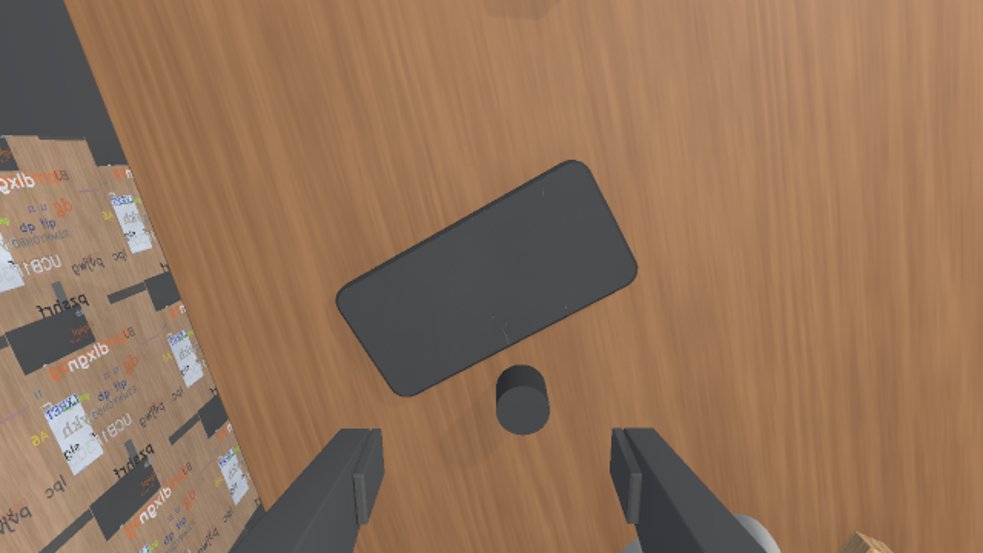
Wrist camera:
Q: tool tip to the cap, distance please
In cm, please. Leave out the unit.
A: 14.0
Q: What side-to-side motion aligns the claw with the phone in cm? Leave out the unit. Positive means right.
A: -0.3
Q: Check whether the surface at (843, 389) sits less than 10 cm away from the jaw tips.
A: no
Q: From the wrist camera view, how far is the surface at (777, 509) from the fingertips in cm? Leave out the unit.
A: 26.2
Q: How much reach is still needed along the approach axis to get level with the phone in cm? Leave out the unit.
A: 14.6
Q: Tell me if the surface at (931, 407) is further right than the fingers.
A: yes
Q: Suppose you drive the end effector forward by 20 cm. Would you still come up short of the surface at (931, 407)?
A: no
